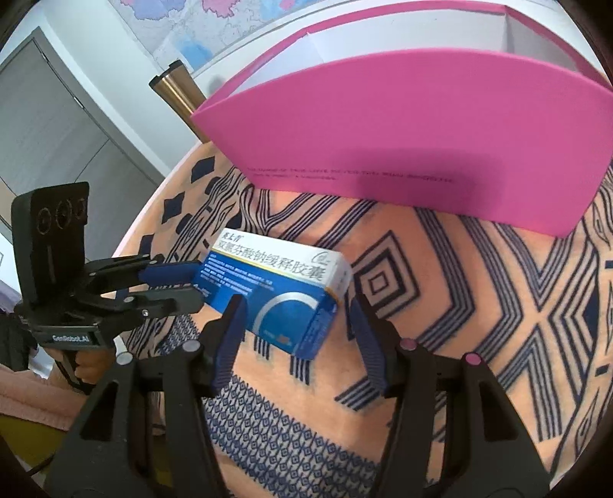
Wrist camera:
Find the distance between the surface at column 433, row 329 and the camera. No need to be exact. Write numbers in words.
four inches
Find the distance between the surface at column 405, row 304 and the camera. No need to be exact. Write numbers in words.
five inches
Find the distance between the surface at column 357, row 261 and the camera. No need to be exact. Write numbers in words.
six inches
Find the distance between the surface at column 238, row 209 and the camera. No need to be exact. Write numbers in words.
nine inches
